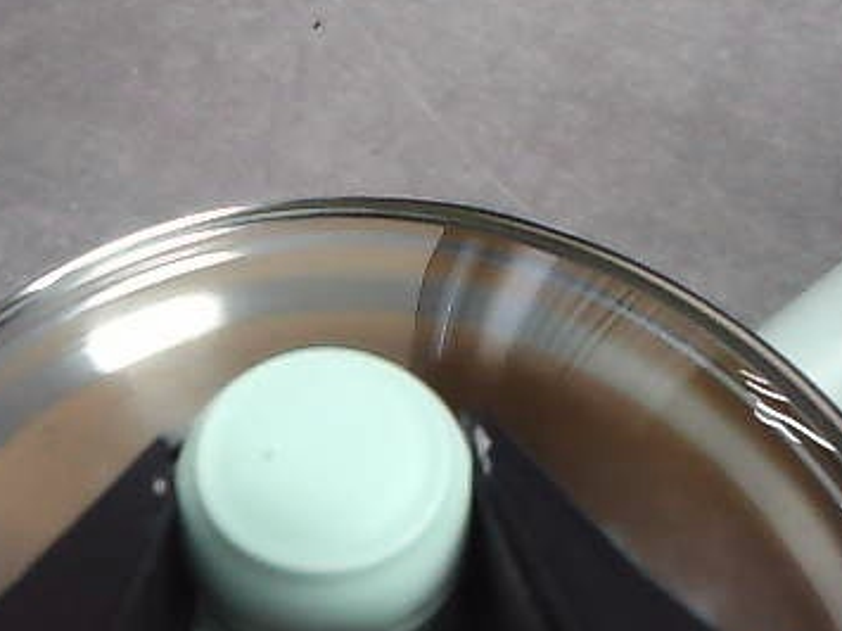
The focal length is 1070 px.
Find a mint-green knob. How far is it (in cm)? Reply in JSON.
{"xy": [326, 463], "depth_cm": 10.0}
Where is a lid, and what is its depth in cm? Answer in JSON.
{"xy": [717, 468], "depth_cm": 15.6}
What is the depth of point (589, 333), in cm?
16.8
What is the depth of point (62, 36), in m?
0.485
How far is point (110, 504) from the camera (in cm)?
10.7
